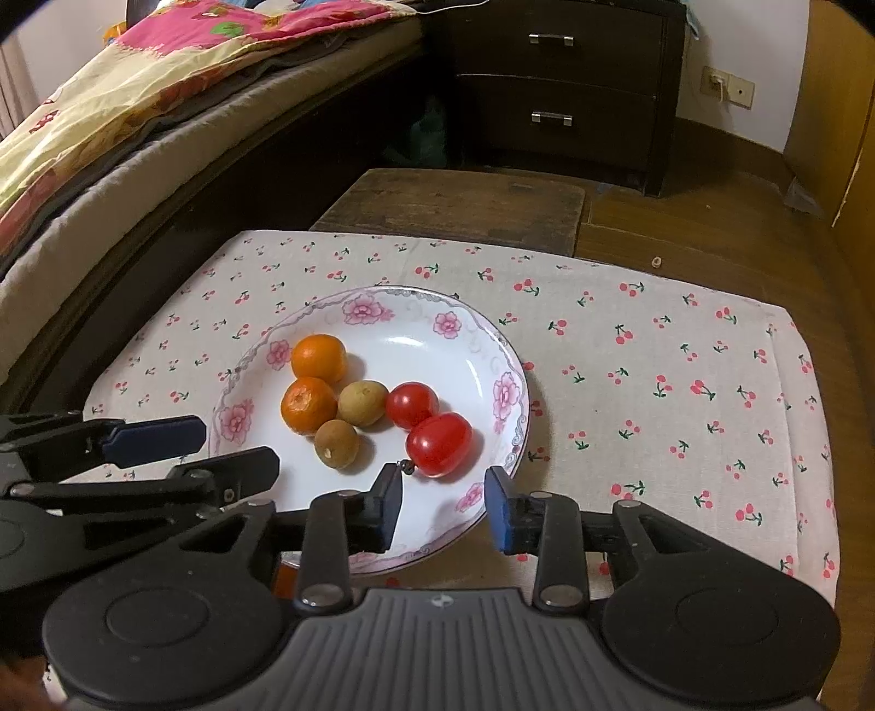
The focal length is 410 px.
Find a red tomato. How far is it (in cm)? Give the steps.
Location: (438, 443)
Endpoints: (414, 463), (468, 423)
Apparent size = √((468 - 414)² + (463 - 423)²) = 67 px
Physical size ≈ 3.4 cm
Depth = focal length · physical size / apparent size = 410 · 3.4 / 67 = 20.8 cm
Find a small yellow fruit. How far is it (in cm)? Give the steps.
Location: (335, 440)
Endpoints: (323, 424), (351, 463)
Apparent size = √((351 - 323)² + (463 - 424)²) = 48 px
Physical size ≈ 2.6 cm
Depth = focal length · physical size / apparent size = 410 · 2.6 / 48 = 22.2 cm
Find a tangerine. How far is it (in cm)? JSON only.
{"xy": [308, 406], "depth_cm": 22.0}
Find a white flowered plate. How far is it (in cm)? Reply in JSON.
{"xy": [399, 334], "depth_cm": 27.1}
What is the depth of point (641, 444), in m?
0.216
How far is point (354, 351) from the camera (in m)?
0.270
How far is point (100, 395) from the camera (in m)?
0.274
